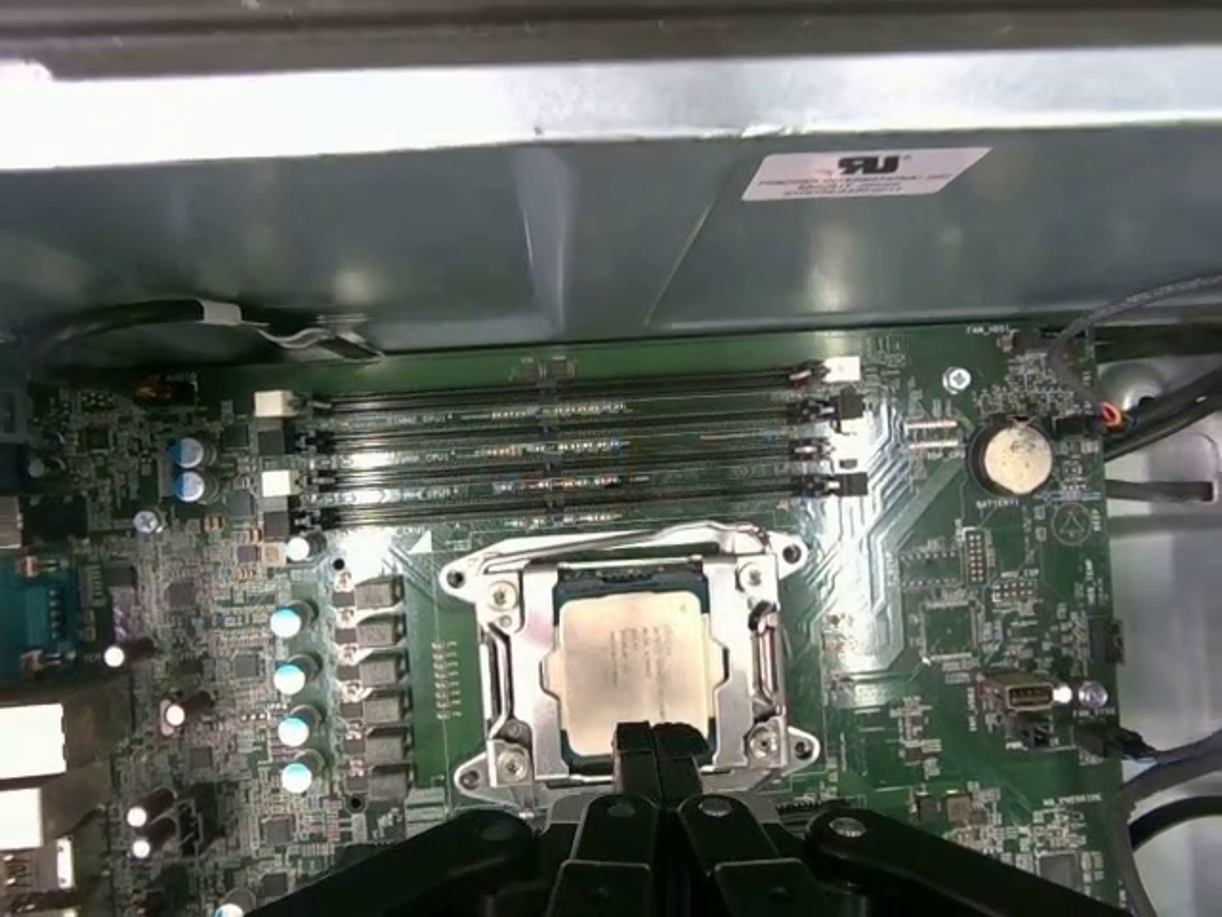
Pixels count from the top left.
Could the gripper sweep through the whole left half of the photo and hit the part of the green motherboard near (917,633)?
no
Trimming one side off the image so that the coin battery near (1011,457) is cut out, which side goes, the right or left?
right
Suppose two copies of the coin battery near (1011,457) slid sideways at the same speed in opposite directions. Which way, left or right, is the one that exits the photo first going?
right
